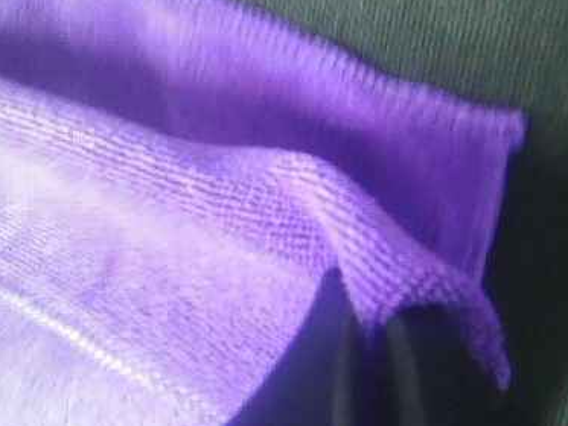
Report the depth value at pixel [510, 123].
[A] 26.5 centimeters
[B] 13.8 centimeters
[B]
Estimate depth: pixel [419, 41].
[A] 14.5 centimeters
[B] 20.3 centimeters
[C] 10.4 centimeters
[A]
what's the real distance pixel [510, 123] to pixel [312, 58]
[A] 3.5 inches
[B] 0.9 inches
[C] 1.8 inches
[C]
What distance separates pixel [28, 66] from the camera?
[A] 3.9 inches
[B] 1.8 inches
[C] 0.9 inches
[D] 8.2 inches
[D]
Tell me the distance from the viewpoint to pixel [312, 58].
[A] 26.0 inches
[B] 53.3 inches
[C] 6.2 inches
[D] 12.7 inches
[C]
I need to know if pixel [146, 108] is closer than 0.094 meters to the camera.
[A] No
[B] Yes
[A]
